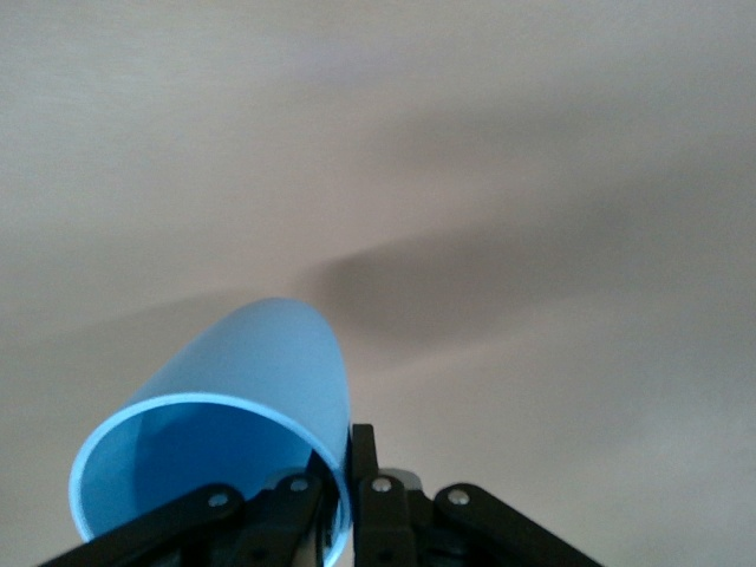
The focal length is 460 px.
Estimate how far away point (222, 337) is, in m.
0.16
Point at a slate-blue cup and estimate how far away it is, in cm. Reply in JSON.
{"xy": [203, 431], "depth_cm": 19.2}
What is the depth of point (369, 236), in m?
0.28
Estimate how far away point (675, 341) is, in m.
0.33
